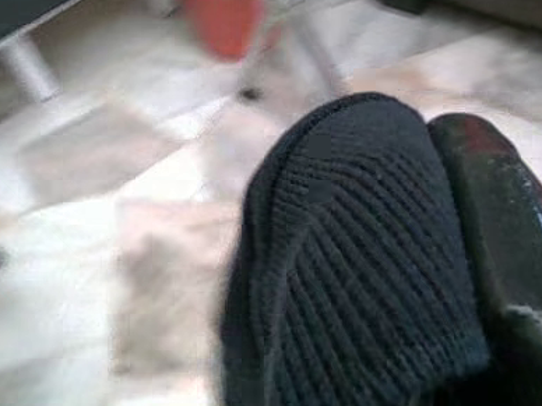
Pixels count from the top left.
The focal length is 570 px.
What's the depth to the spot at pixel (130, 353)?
87.9 cm or so.
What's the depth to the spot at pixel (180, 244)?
97.9 cm or so.
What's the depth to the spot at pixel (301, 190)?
7.0 cm or so.
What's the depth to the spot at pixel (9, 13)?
106.0 cm or so.
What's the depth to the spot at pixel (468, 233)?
6.2 cm or so.
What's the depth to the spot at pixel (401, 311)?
5.8 cm or so.
